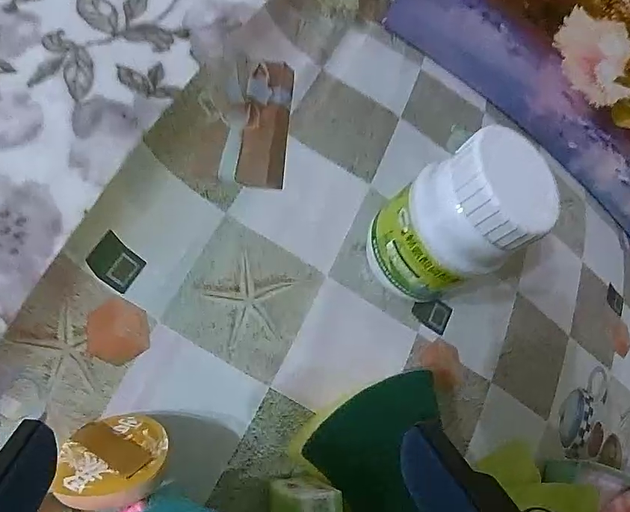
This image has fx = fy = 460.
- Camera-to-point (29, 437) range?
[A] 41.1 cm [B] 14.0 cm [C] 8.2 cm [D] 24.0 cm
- C
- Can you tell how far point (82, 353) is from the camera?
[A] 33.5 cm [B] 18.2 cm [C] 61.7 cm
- B
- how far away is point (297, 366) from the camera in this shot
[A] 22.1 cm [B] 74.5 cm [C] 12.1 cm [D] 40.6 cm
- A
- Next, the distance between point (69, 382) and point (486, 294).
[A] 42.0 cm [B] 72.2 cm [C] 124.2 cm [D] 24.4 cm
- D
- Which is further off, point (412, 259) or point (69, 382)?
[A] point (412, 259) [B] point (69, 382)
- A
